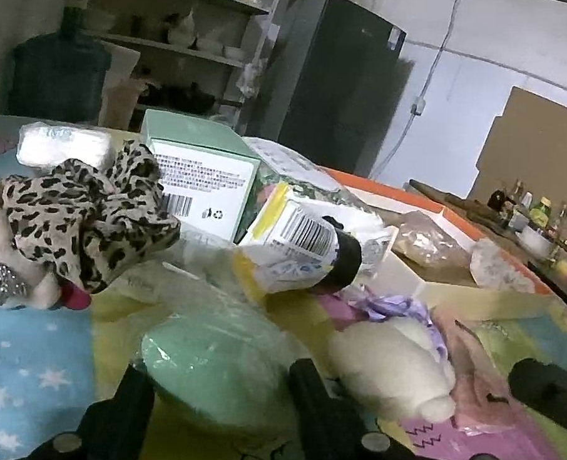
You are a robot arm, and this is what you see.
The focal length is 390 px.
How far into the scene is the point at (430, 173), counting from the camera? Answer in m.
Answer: 2.03m
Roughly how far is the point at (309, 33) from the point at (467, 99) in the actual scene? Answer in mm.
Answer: 900mm
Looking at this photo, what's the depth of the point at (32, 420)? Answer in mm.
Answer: 93mm
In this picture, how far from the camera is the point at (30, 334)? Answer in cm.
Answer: 12cm
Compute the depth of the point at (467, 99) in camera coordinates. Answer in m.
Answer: 1.82m
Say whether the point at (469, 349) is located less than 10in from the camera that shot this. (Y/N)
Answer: Y
